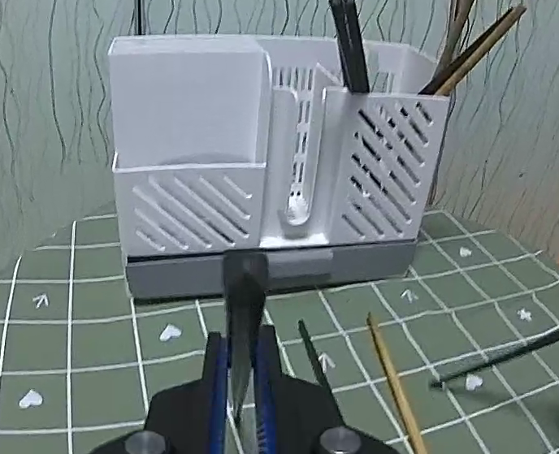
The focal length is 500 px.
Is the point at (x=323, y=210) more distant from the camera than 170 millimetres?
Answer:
yes
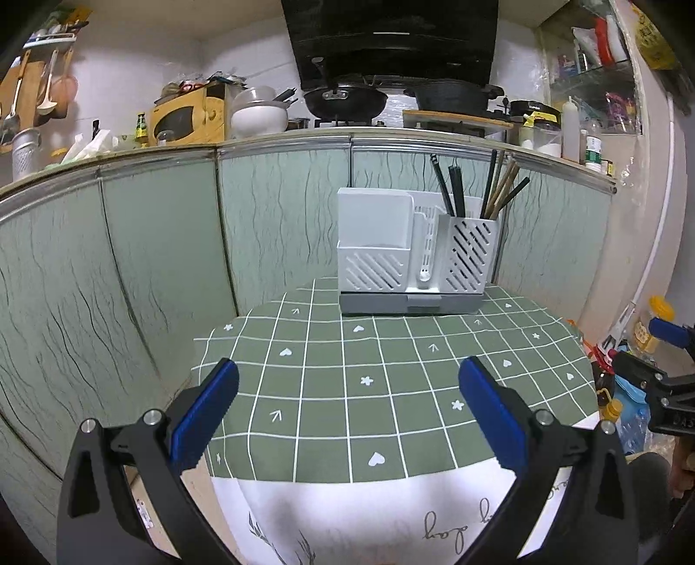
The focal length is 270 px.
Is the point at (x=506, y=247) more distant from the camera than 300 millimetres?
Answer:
yes
